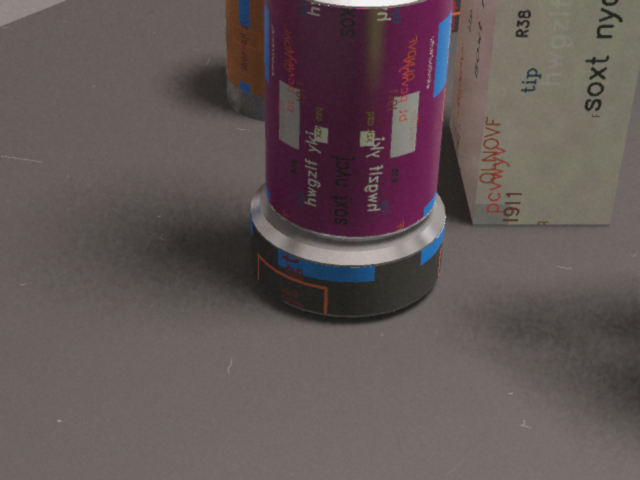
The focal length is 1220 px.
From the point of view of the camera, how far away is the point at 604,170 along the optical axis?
562 mm

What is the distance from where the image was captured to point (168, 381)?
482mm

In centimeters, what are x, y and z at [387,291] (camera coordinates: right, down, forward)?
(2.8, 2.1, 50.8)

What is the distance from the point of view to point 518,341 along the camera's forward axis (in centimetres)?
50.7

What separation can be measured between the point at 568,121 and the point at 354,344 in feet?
0.47

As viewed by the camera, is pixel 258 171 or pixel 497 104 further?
pixel 258 171

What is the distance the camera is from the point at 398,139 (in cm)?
47.6

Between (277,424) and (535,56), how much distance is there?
197 mm

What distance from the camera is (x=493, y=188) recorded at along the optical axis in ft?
1.86

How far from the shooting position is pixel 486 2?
54.1 centimetres

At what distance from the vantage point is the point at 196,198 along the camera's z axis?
0.59 m

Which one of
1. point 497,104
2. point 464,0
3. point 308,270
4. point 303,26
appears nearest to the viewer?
point 303,26

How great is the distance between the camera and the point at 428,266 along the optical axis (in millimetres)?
518

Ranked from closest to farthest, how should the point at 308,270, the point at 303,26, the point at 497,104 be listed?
the point at 303,26 → the point at 308,270 → the point at 497,104

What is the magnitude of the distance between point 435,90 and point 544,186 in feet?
0.37

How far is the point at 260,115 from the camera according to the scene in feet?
2.15

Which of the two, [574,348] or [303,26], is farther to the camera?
[574,348]

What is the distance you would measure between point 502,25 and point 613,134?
77 mm

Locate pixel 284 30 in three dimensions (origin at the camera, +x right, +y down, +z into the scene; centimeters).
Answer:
(-1.3, -7.9, 46.0)

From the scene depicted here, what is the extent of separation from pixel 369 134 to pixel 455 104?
17.5 centimetres

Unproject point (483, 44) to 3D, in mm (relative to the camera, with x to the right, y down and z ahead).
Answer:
(74, -88, 548)

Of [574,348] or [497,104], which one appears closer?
[574,348]

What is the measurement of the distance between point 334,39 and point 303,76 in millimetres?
22
